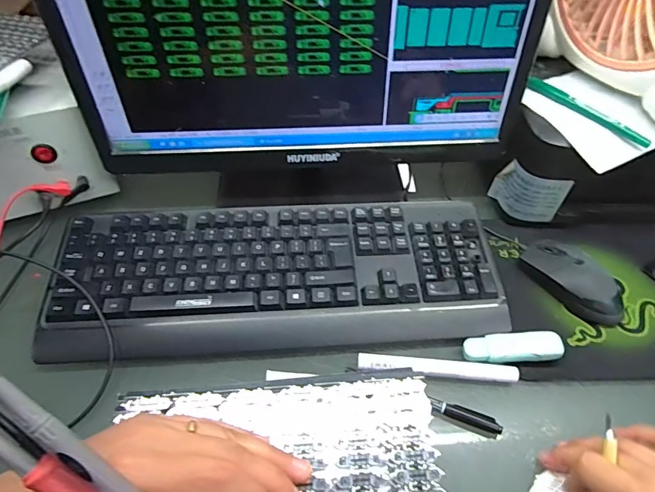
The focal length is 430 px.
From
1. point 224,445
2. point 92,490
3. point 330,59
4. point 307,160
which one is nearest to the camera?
point 92,490

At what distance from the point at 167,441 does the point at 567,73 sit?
1.775ft

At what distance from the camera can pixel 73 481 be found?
0.165 metres

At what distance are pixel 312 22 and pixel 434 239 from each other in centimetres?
23.2

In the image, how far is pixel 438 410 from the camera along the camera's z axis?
34.7 cm

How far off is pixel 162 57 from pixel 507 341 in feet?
1.348

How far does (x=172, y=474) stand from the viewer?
7.24 inches

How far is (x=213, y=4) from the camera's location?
387 mm

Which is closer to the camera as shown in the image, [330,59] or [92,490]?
[92,490]

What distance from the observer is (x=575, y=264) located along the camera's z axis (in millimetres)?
425

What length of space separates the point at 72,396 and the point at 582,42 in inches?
23.93

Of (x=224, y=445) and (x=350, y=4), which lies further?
(x=350, y=4)

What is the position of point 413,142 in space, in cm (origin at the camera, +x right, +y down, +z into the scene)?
(9.6, -11.3, 48.1)

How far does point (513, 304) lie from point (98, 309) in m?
0.397

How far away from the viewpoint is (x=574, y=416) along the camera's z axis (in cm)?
35.1

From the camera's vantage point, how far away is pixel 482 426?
13.49 inches

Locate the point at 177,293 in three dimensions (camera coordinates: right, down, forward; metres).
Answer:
(-0.141, 0.046, 0.405)

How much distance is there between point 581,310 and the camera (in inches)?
16.68

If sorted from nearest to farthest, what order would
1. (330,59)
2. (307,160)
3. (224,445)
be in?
(224,445)
(330,59)
(307,160)

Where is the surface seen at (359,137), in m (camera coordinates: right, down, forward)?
(0.035, -0.114, 0.468)

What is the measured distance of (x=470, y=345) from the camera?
391 millimetres

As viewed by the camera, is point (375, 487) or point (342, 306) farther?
point (342, 306)

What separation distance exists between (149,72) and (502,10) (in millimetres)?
327
